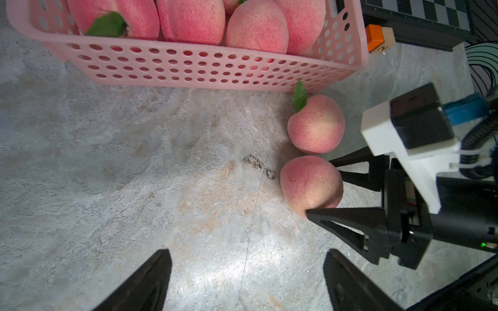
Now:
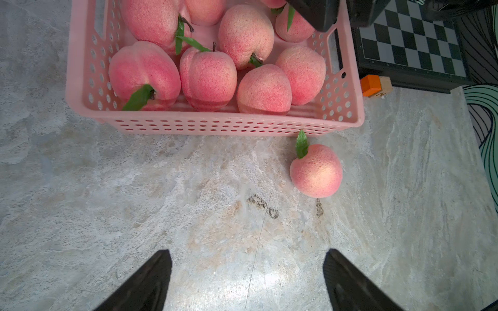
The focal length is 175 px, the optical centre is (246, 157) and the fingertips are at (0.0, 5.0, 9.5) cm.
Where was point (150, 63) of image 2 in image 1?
out of view
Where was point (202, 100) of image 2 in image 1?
[185, 40]
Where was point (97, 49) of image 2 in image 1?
out of view
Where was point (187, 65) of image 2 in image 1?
out of view
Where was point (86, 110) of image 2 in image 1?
[35, 30]
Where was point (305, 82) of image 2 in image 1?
[303, 21]
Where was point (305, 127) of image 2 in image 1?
[303, 76]
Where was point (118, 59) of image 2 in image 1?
out of view
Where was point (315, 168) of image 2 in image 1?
[315, 118]
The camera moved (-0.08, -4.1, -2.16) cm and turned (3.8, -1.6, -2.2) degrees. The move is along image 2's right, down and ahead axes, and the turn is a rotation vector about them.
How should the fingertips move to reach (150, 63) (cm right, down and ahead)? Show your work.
In image 1: out of view, so can't triangulate
Depth ~ 18.5 cm
Right of the camera ~ -10.1 cm
Down from the camera ~ -9.4 cm
From the fingertips = (right, down, depth) - fingertips = (-10.1, -9.4, 18.5) - (0.0, 5.0, 9.5) = (-10.1, -14.4, 9.0) cm
Is that point where the fingertips would close? no
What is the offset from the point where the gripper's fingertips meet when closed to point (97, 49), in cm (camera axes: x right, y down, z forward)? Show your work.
In image 1: out of view, so can't triangulate
Depth ~ 17.9 cm
Right of the camera ~ -15.3 cm
Down from the camera ~ -10.5 cm
From the fingertips = (right, down, depth) - fingertips = (-15.3, -10.5, 17.9) - (0.0, 5.0, 9.5) = (-15.3, -15.5, 8.4) cm
Is that point where the fingertips would close? no
